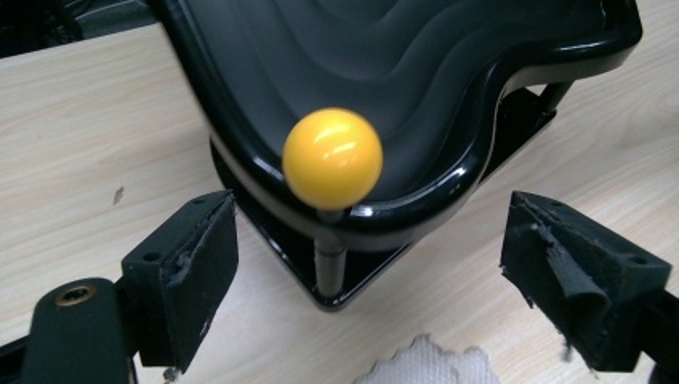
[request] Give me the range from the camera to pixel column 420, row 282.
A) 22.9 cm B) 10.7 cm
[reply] A
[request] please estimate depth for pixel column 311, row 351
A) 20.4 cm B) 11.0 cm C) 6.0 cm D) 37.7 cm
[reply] A
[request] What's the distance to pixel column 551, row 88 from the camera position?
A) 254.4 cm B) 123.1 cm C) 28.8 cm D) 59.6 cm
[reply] C
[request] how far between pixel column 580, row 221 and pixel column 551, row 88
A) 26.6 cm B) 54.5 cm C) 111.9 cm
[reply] A
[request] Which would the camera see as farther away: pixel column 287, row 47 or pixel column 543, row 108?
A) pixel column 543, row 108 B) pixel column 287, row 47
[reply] A
